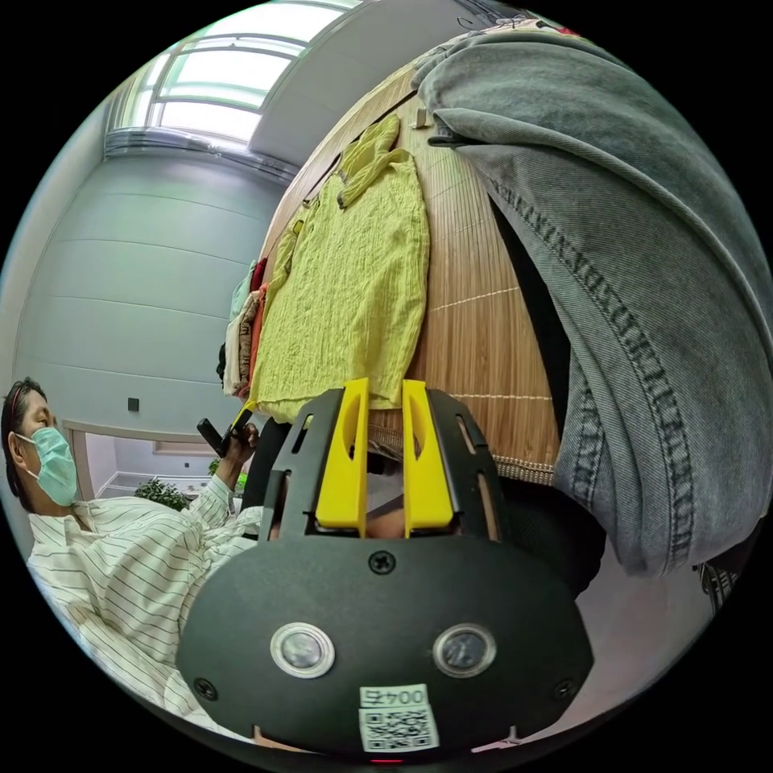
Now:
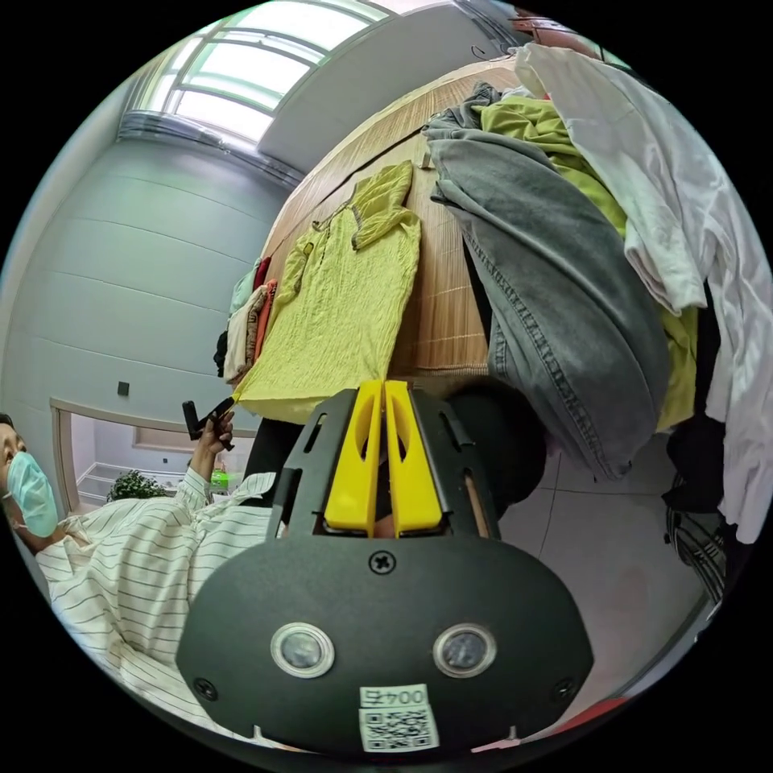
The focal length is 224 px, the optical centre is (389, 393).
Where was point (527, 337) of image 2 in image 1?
[652, 444]
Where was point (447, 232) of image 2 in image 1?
[461, 198]
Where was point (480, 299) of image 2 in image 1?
[540, 319]
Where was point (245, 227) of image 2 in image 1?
[243, 228]
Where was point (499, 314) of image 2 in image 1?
[591, 365]
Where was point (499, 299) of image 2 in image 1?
[594, 333]
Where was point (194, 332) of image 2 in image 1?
[199, 341]
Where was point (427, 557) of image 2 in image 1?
on the gripper
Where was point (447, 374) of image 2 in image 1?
hidden
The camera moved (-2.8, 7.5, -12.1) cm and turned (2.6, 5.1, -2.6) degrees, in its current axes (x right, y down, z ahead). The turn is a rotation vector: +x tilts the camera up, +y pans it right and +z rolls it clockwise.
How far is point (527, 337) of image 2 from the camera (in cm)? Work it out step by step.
In image 1: (652, 444)
Lens distortion: too large to triangulate
Depth by eye ≈ 17.5 cm
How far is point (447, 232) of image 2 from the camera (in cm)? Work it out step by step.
In image 1: (461, 198)
Lens distortion: too large to triangulate
Depth by eye ≈ 29.1 cm
